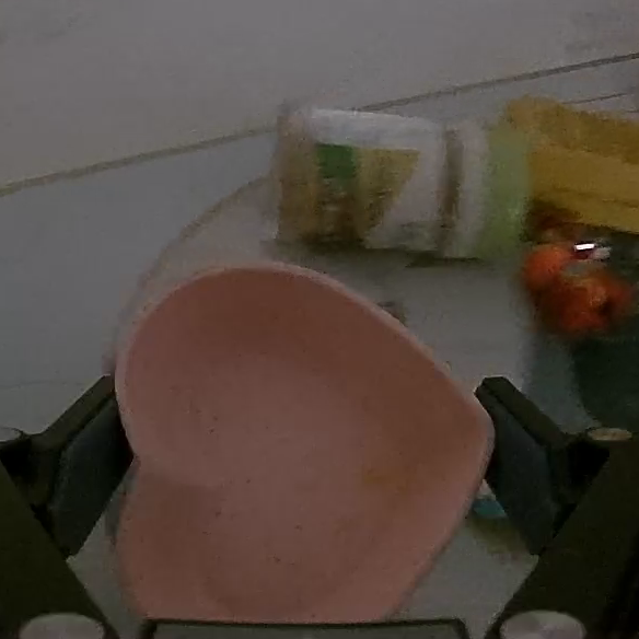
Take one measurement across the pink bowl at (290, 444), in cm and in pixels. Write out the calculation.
True size ≈ 5.3 cm
Opposite edges: (128, 440), (492, 440)
Apparent size = 492 - 128 = 364 px
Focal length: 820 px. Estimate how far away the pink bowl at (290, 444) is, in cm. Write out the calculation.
Distance = focal length * true size / apparent size = 820 * 5.3 / 364 = 11.9 cm
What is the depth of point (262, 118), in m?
0.316
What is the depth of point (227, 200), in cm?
27.5
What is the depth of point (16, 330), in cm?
23.5
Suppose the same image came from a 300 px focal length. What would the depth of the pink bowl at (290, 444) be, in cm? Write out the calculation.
Distance = focal length * true size / apparent size = 300 * 5.3 / 364 = 4.4 cm
